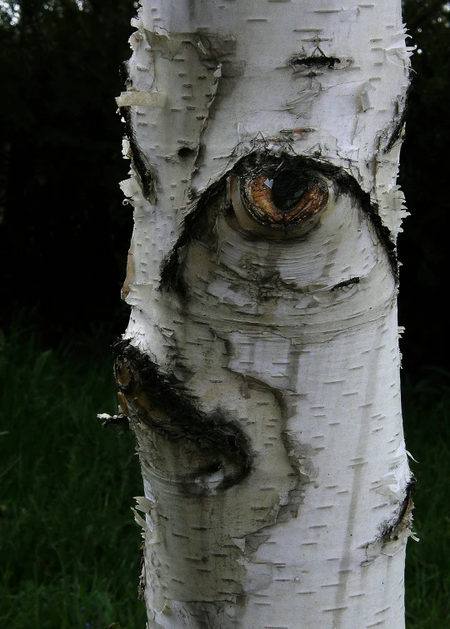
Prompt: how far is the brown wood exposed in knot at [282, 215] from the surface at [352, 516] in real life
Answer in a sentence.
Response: From the surface at [352, 516] to the brown wood exposed in knot at [282, 215] it is 34.1 cm.

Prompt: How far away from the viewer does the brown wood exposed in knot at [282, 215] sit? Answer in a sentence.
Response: Along the camera's viewing axis, the brown wood exposed in knot at [282, 215] is 98.5 cm out.

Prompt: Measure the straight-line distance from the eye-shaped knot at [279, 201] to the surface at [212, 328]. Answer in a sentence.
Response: A string stretched from the eye-shaped knot at [279, 201] to the surface at [212, 328] would measure 16.0 cm.

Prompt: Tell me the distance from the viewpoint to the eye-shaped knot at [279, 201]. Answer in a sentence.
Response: The camera's distance to the eye-shaped knot at [279, 201] comes out to 98.2 cm.

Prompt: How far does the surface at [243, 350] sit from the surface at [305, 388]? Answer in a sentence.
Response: distance from the surface at [305, 388] to the surface at [243, 350] is roughly 7.3 cm

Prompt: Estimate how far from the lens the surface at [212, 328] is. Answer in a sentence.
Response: The distance from the camera to the surface at [212, 328] is 107.2 cm.

